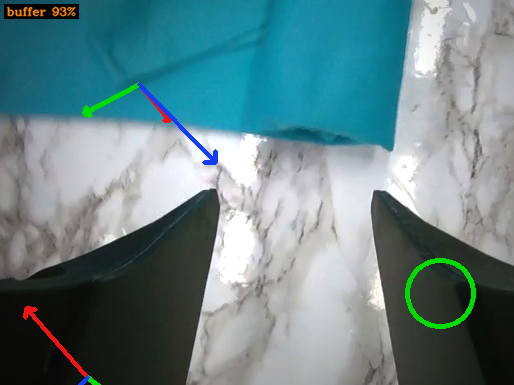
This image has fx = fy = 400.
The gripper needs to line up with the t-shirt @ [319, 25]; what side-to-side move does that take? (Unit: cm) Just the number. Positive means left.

-1.1

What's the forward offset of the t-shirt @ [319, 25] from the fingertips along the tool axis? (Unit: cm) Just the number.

10.8

